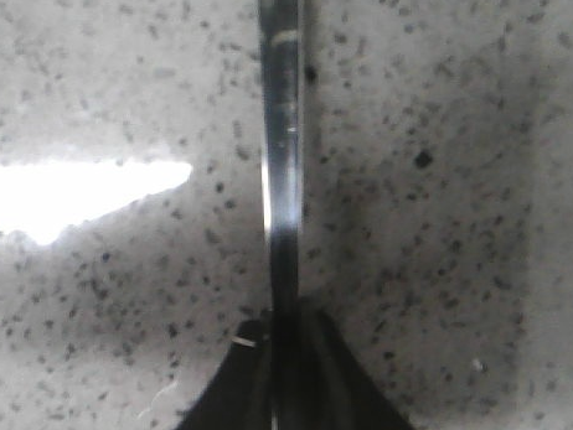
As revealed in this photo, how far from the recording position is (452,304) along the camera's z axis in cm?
12.5

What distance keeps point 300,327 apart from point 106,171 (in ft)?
0.15

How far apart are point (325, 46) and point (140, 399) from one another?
0.264 ft

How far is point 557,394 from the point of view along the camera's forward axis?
0.13 metres

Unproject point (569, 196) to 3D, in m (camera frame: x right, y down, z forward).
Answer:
(0.055, -0.004, 0.120)

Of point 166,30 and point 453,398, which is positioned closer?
point 166,30

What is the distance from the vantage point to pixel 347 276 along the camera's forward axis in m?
0.12

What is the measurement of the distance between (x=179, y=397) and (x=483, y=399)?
64 mm

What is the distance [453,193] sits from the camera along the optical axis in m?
0.12

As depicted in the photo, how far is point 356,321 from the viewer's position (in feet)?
0.41

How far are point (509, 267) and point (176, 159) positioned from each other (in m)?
0.07

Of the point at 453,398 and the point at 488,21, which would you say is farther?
the point at 453,398

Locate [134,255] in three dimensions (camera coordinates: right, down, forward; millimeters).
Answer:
(-30, 8, 119)

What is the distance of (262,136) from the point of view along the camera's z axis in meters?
0.11

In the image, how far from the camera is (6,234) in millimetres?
117

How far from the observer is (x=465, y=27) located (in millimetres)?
110

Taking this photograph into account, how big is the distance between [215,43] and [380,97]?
0.03 m

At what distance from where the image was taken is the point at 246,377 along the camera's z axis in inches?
3.58

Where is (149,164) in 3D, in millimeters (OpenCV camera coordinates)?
(-26, -10, 114)

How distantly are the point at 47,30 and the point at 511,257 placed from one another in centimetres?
9.7
